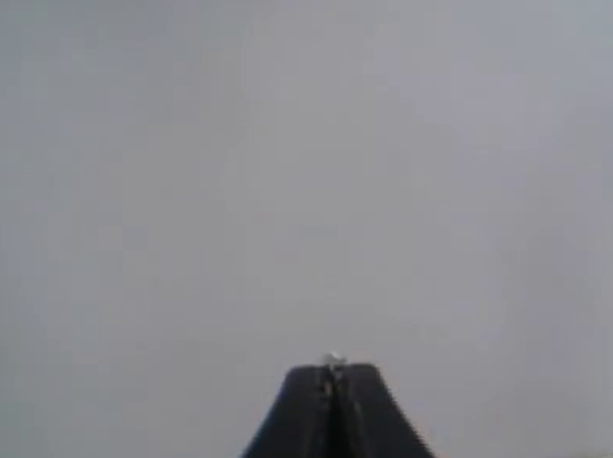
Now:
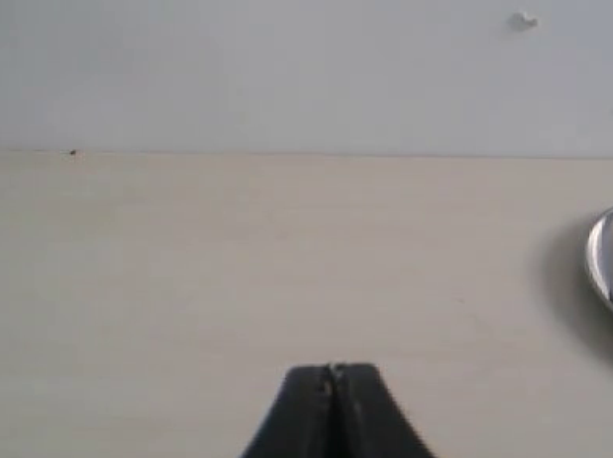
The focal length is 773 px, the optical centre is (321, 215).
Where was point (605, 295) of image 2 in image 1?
out of view
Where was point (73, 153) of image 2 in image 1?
out of view
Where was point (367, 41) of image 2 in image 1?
[191, 396]
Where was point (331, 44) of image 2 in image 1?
[156, 403]
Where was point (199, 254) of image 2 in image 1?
out of view
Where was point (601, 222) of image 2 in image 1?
out of view
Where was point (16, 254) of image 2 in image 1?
out of view
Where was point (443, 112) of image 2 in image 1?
hidden
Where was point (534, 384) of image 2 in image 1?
out of view
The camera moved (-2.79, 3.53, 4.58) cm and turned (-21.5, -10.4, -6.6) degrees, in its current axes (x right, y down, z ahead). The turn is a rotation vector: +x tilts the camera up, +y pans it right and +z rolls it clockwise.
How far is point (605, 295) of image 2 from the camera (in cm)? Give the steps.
In image 1: out of view, so can't triangulate
Estimated depth ~ 48.0 cm
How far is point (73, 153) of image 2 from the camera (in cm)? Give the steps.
In image 1: out of view, so can't triangulate
Estimated depth ~ 70.2 cm
